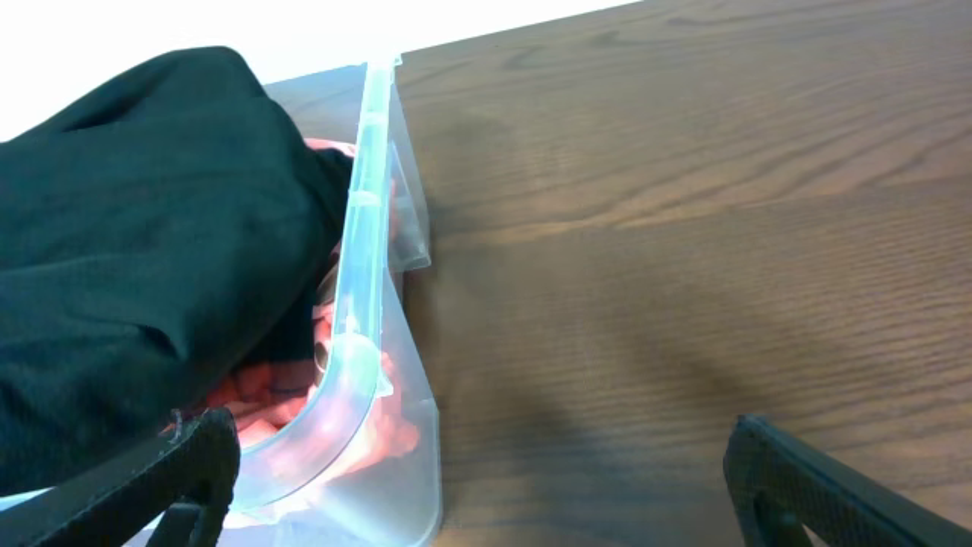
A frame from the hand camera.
How far do the arm's fingertips sit from the black garment seen at column 137, row 228? Answer in centimeters. Digits only.
14.9

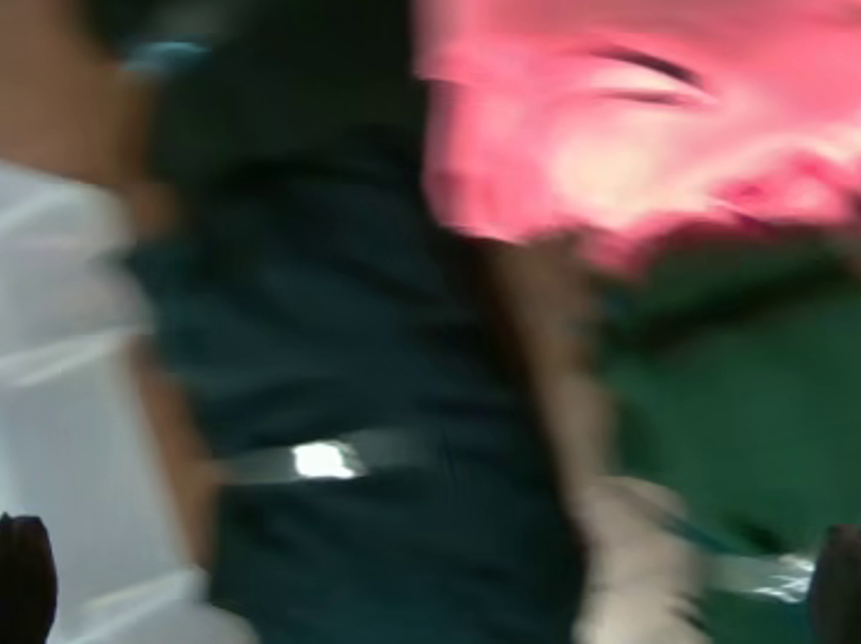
How far do the arm's fingertips sit from the green garment seen at column 840, row 380? Answer in centimeters. Digits only.
14.6

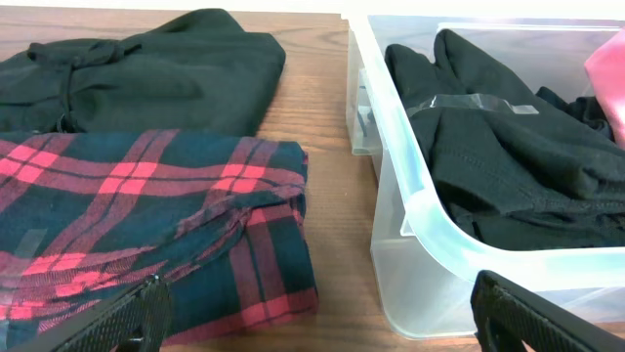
How far do the arm's fingertips sit from the plaid garment seen at column 147, row 215? Answer in centimeters. Digits only.
15.3

